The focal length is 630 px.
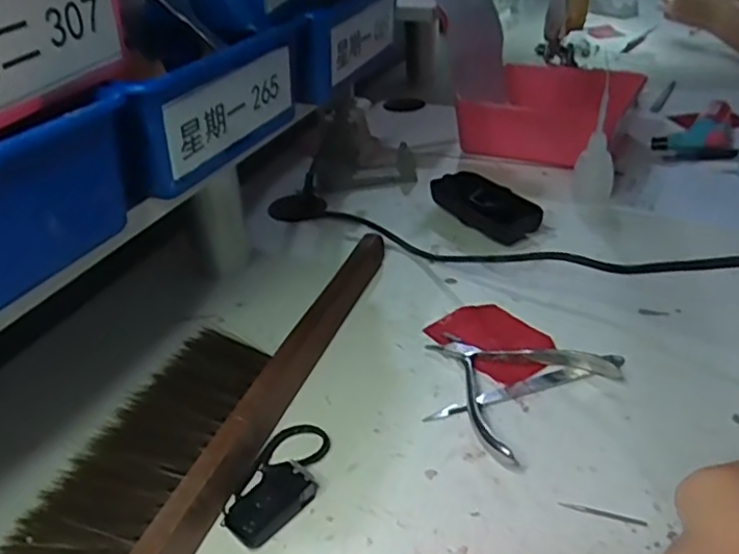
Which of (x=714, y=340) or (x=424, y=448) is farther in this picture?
(x=714, y=340)

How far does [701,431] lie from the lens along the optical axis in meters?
0.362

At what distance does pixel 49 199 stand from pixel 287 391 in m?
0.187

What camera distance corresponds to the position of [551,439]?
0.358 m

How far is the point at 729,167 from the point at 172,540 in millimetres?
618

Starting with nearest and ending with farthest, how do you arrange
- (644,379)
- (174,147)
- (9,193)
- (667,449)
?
(9,193)
(174,147)
(667,449)
(644,379)

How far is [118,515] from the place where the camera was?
12.19 inches

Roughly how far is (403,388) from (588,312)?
156 millimetres

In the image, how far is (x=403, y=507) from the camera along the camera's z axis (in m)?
0.328

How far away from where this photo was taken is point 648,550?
299 millimetres

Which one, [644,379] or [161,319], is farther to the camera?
[161,319]

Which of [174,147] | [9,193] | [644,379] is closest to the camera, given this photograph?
[9,193]

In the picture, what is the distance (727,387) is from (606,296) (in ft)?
0.361

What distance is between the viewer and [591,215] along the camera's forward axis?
57.8 centimetres

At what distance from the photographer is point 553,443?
356 mm

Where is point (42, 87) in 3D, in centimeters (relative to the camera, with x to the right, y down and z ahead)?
(-12.9, -7.4, 24.6)

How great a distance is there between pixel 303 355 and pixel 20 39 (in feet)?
0.802

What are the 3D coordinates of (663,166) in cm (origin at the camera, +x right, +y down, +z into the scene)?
(29.8, -11.2, 63.4)

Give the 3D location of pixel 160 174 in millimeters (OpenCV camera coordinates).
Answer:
(-106, -52, 319)

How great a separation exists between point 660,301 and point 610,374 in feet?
0.316

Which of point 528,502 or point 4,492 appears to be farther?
point 4,492

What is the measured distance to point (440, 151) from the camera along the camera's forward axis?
29.43 inches

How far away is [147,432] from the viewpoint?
0.359m
